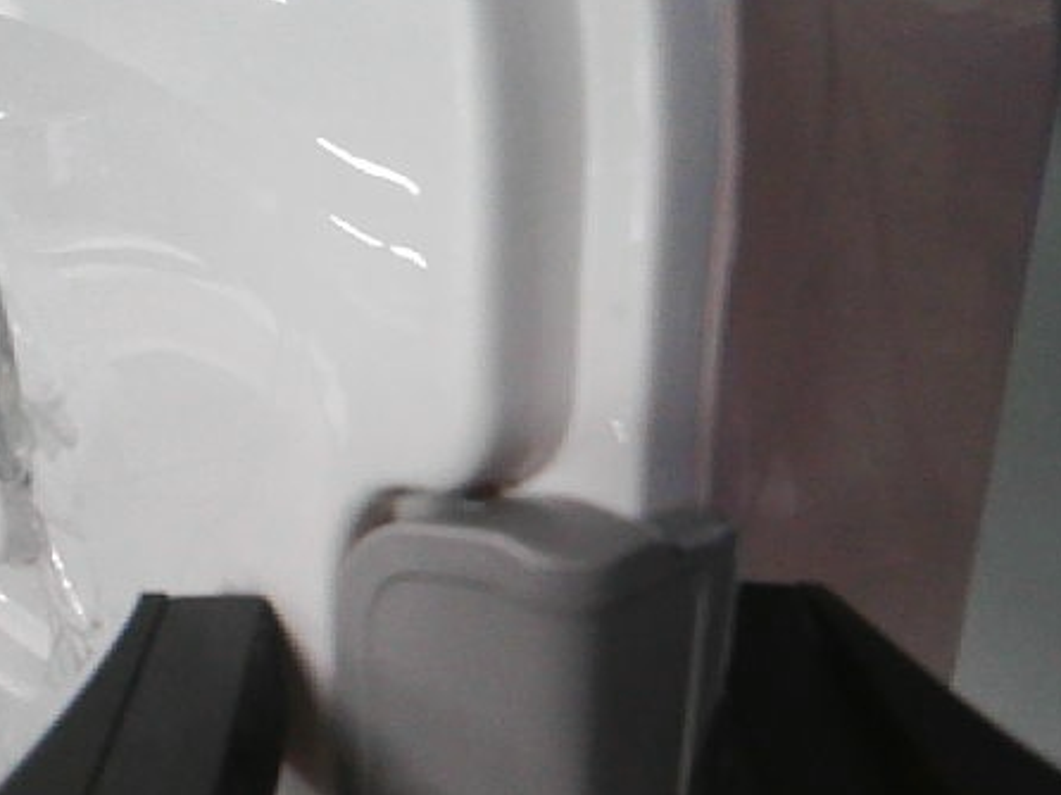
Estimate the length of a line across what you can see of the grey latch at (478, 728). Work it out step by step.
Physical span ≈ 2.9 cm
Opposite edges: (343, 728), (695, 728)
Span in the image = 695 - 343 = 352 px
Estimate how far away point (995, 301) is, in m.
0.13
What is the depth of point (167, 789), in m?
0.08
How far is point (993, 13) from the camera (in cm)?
11.8
